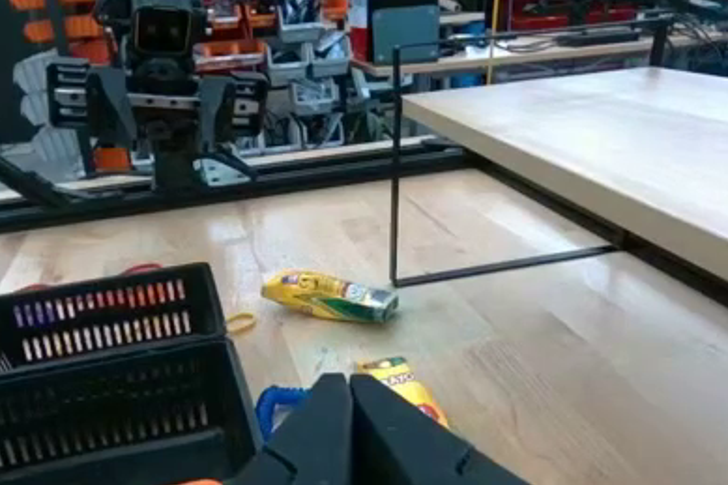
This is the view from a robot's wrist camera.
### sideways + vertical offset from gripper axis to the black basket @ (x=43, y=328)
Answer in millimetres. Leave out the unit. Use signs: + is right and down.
-177, 113

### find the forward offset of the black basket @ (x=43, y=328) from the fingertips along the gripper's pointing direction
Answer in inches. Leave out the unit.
11.1

